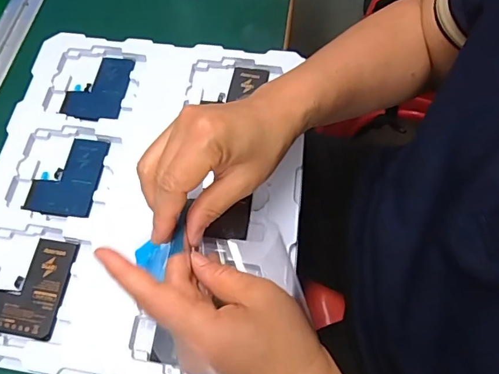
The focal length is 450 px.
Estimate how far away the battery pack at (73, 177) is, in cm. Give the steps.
Endpoints: (77, 138), (54, 215)
Physical size ≈ 7.4 cm
Apparent size = √((77 - 54)² + (215 - 138)²) = 80 px
Depth = focal length × physical size / apparent size = 450 × 7.4 / 80 = 41.6 cm
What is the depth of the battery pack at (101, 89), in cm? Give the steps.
Endpoints: (107, 57), (87, 120)
Physical size ≈ 6.8 cm
Apparent size = √((107 - 87)² + (120 - 57)²) = 66 px
Depth = focal length × physical size / apparent size = 450 × 6.8 / 66 = 46.4 cm
